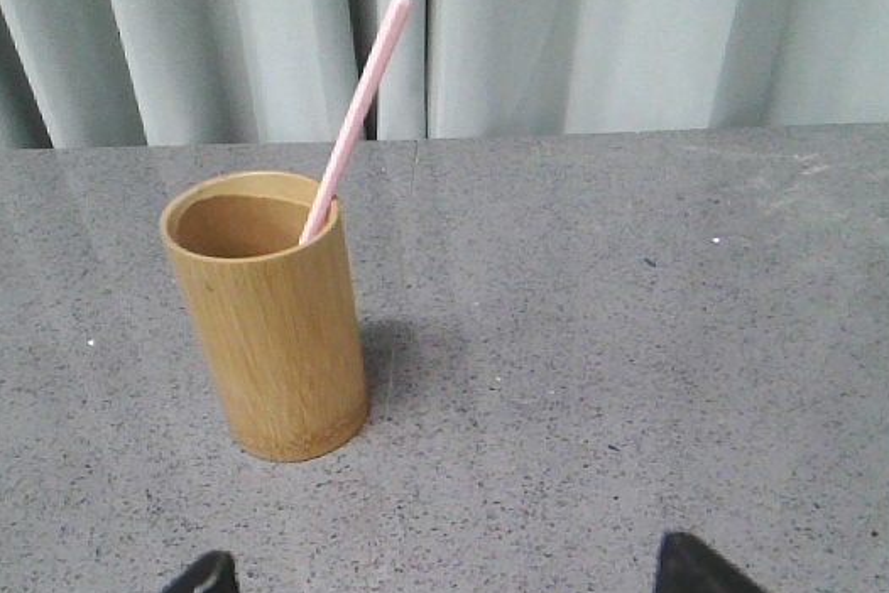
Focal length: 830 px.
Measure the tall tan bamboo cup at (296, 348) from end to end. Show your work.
Physical span: about 14.7 cm
Endpoints: (234, 174), (332, 449)
Apparent span = sqrt((332 - 234)^2 + (449 - 174)^2) = 292 px
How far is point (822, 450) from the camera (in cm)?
43.2
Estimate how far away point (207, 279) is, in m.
0.360
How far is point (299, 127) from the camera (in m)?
0.714
